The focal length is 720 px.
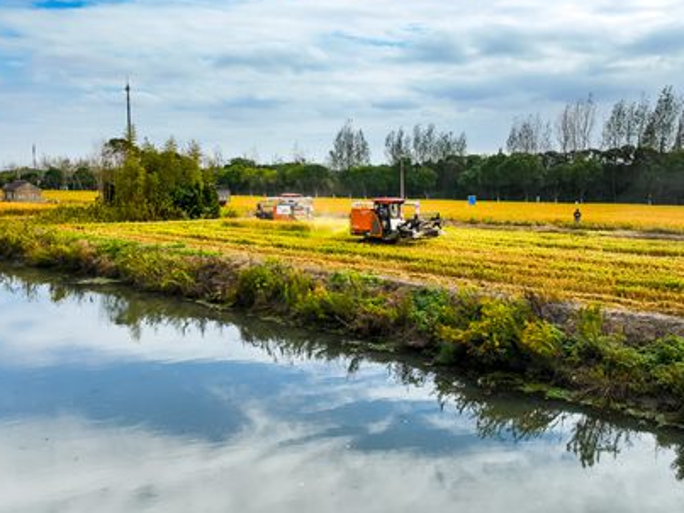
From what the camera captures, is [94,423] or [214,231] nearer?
[94,423]

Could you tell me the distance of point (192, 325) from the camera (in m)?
17.4

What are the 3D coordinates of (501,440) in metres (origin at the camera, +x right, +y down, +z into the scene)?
(2.16, 2.50, 9.87)

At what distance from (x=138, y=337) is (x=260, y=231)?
18.7m

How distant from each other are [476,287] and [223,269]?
317 inches

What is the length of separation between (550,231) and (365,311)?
22933 mm

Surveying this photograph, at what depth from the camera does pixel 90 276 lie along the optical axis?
83.4ft

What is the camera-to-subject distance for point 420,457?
29.8 feet

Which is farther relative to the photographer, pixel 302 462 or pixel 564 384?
pixel 564 384

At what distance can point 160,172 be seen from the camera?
47.1m

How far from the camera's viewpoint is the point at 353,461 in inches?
351

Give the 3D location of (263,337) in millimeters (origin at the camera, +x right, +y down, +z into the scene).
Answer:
(-1723, 1776, 15891)

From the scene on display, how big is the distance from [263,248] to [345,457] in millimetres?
18066

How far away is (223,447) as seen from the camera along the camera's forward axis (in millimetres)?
9317

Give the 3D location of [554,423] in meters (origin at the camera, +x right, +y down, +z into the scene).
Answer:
(3.03, 2.39, 10.42)

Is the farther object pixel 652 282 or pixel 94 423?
pixel 652 282

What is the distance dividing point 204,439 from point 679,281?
39.5 ft

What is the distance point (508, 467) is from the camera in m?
8.89

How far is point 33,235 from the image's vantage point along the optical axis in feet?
102

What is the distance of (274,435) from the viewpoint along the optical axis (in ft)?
32.2

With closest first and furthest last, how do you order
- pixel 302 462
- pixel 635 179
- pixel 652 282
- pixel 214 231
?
pixel 302 462 → pixel 652 282 → pixel 214 231 → pixel 635 179

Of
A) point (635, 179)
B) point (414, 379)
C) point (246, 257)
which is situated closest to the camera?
point (414, 379)

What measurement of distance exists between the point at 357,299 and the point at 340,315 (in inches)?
20.2
